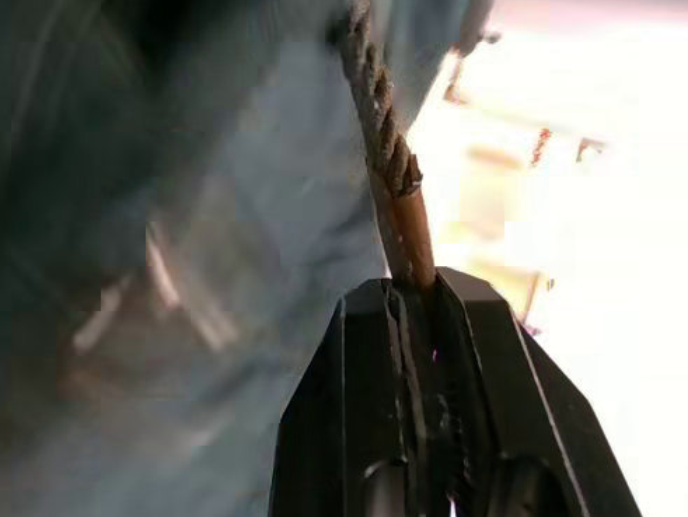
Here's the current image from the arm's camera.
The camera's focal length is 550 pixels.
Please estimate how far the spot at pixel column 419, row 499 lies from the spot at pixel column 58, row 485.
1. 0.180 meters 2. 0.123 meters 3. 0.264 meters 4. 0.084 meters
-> 2.
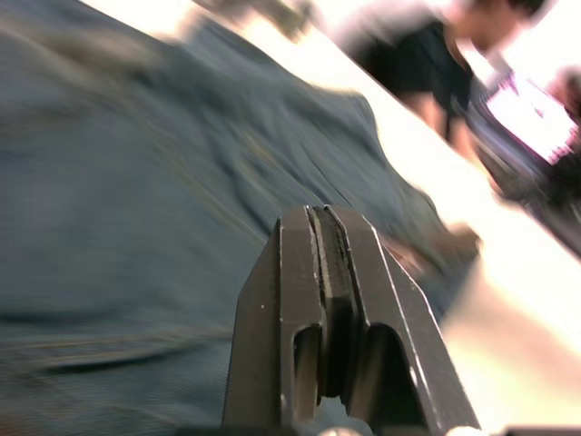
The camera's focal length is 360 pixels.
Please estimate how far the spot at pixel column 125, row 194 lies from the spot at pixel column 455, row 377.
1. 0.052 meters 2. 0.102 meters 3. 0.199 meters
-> 3.
